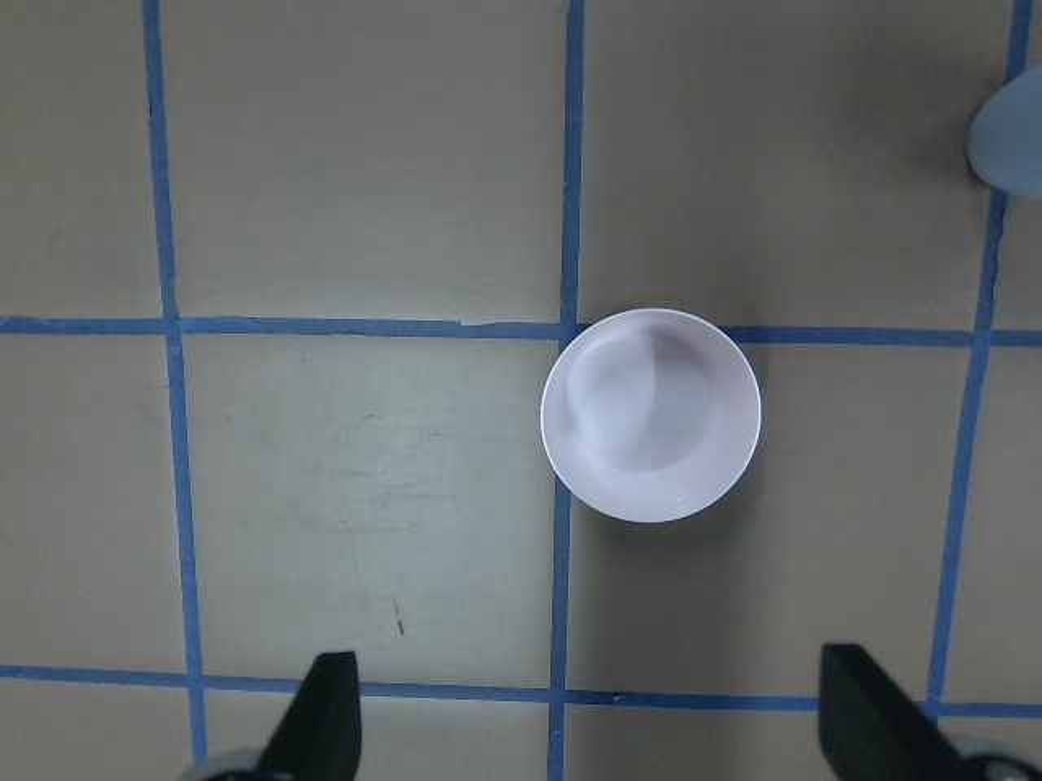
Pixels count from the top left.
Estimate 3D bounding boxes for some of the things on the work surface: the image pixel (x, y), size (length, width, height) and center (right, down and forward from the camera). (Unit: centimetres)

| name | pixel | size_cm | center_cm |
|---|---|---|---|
| white bowl | [648, 415] | [11.8, 11.6, 3.8] | [7.3, 1.2, 43.4] |

